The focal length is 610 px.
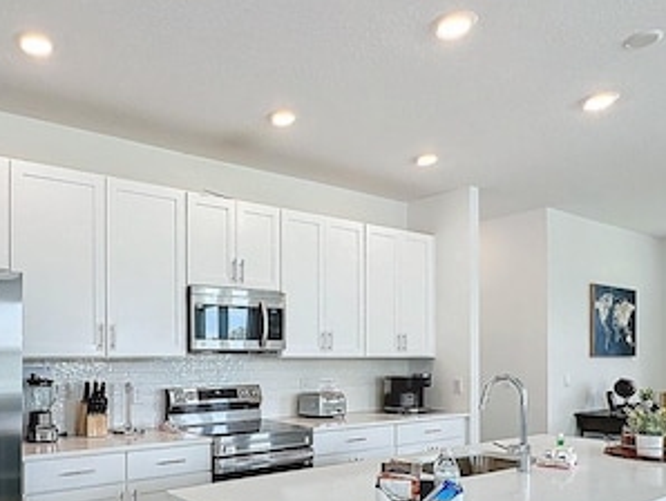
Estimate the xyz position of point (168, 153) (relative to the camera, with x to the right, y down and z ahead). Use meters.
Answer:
(-1.13, -0.63, 4.13)

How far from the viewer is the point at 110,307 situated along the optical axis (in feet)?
10.9

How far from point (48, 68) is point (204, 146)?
1.28m

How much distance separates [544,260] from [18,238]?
4799mm

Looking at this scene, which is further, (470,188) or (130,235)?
(470,188)

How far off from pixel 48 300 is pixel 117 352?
487mm

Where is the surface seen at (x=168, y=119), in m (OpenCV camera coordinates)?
(-0.98, -0.74, 3.60)

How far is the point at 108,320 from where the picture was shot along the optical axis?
3308 mm

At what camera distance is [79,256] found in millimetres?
3228

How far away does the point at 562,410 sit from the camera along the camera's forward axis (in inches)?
241

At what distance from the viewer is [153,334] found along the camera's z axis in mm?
3500

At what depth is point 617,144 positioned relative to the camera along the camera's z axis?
4435 mm

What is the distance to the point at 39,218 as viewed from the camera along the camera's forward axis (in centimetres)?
309

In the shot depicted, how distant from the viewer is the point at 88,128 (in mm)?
3699

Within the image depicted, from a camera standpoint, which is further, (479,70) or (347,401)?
(347,401)

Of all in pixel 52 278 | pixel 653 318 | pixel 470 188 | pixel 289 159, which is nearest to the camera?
pixel 52 278

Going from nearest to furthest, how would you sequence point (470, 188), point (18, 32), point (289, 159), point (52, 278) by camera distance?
point (18, 32), point (52, 278), point (289, 159), point (470, 188)

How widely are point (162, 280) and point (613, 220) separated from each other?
5053mm

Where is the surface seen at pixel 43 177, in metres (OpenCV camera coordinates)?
(-1.54, -0.38, 3.14)

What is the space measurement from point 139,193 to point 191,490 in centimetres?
207

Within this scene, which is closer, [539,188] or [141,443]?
[141,443]

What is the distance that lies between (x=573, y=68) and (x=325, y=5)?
52.6 inches

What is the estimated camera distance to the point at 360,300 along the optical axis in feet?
15.6
